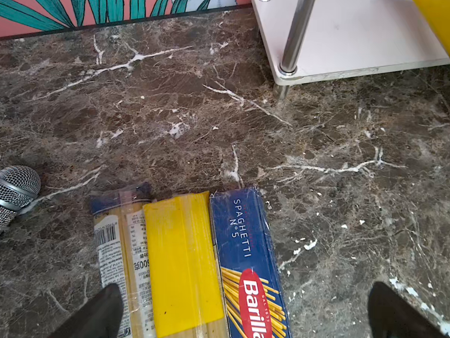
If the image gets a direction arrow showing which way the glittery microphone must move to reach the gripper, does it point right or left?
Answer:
right
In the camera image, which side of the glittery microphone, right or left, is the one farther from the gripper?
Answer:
left
